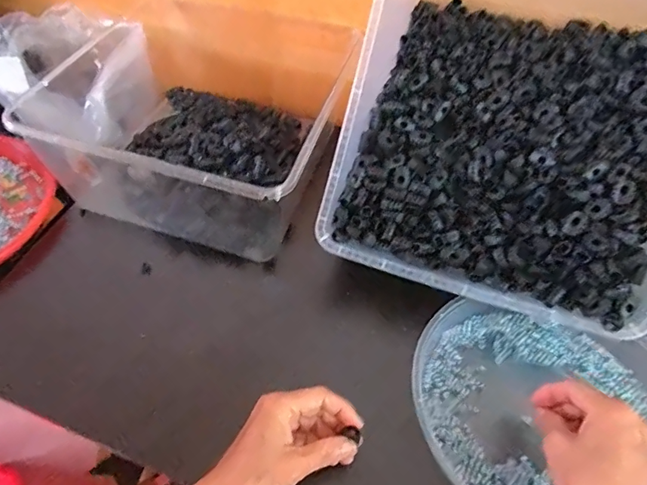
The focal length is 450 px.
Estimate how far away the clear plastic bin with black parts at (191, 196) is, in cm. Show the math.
Edge pixels: (5, 111), (299, 198)
True size ≈ 37.5 cm
Size in pixels = √((299 - 5)² + (198 - 111)²) = 307 px
Depth = focal length · true size / size in pixels = 450 · 37.5 / 307 = 55.0 cm
